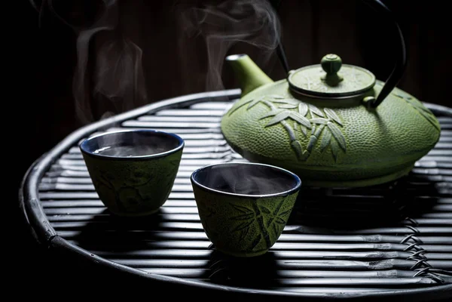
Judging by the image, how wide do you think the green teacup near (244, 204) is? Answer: ~6.7cm
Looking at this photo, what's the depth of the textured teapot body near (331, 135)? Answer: ~65.9cm
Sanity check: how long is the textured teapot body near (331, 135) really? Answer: ~17.5cm
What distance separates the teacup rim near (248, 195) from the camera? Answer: ~55.7cm
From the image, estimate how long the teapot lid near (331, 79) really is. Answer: ~7.3cm
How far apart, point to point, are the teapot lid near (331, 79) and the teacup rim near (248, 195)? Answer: ~18.6cm
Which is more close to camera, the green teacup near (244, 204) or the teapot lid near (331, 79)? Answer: the green teacup
